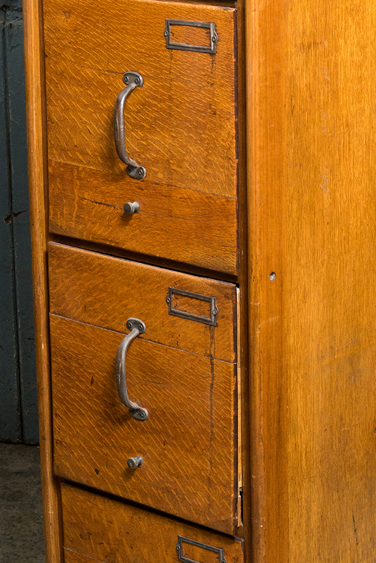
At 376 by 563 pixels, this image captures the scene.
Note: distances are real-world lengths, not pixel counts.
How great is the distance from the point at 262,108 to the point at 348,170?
0.27 meters

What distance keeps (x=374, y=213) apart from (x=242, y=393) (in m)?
0.39

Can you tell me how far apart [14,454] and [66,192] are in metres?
1.61

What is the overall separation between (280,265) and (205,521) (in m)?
0.46

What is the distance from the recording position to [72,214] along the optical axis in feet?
8.44

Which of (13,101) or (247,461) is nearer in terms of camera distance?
(247,461)

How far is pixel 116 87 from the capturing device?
243cm

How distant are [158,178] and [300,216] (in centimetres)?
23

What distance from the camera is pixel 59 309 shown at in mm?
2651

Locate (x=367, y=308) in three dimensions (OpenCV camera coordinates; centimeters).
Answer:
(30, 4, 258)

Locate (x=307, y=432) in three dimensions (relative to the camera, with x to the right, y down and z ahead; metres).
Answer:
(0.20, 0.25, 2.51)

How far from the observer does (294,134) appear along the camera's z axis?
2.35m

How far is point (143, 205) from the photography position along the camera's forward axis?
2458mm

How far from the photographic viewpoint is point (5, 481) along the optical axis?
388 centimetres

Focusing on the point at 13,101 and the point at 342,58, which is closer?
the point at 342,58

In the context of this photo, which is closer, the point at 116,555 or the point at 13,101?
the point at 116,555

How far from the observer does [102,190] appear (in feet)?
8.24

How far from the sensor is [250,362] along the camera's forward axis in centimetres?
238

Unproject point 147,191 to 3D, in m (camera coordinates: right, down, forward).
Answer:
(-0.06, -0.15, 2.44)

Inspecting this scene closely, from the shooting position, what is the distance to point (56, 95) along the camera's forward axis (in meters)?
2.52

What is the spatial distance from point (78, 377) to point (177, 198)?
417mm
